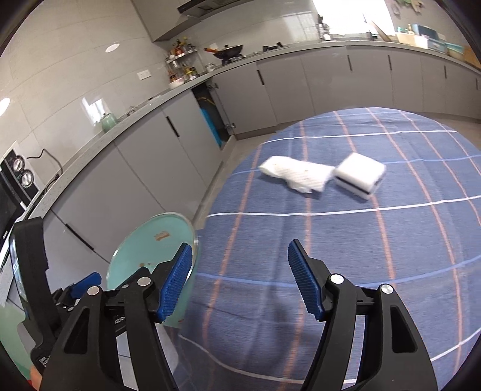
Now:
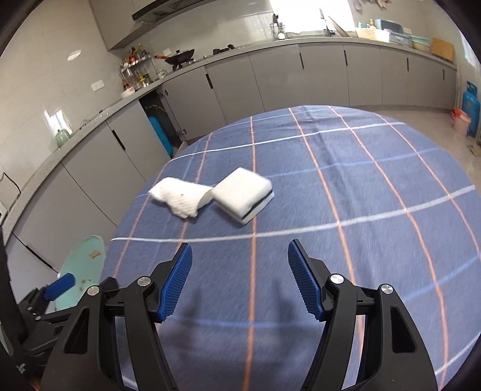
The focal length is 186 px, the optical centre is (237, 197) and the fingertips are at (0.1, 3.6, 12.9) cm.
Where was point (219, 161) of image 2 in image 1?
[321, 147]
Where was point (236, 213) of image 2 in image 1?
[364, 189]
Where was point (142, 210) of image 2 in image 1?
[249, 186]
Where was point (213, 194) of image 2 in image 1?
[338, 173]
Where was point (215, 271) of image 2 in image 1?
[352, 240]
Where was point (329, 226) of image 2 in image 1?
[426, 205]
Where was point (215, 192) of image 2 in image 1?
[341, 171]
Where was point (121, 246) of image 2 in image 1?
[230, 221]
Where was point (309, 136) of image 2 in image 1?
[392, 134]
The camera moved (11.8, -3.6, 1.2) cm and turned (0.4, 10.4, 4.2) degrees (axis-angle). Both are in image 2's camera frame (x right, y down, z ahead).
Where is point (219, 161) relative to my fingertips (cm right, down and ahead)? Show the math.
In image 1: (321, 147)
Lens distortion: too large to triangulate
Depth by eye ~ 31.2 cm
Right of the camera = (x - centre x) * depth / focal length = (219 - 237) * 31.2 / 186 = -3.0 cm
Down from the camera = (y - centre y) * depth / focal length = (161 - 197) * 31.2 / 186 = -6.0 cm
Offset = (right, down, depth) - fingertips = (-3.0, -6.0, 31.2) - (0.1, 3.6, 12.9) = (-3.1, -9.6, 18.3) cm
If I closed now, would that point be between the fingertips? no
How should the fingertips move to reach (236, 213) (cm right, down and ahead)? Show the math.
In image 1: (364, 189)
Lens distortion: too large to triangulate
Depth by eye ~ 20.0 cm
Right of the camera = (x - centre x) * depth / focal length = (236 - 237) * 20.0 / 186 = -0.1 cm
Down from the camera = (y - centre y) * depth / focal length = (213 - 197) * 20.0 / 186 = 1.7 cm
Offset = (right, down, depth) - fingertips = (-0.1, 1.7, 20.0) - (0.1, 3.6, 12.9) = (-0.2, -1.9, 7.1) cm
If I closed now, would that point be between the fingertips? no
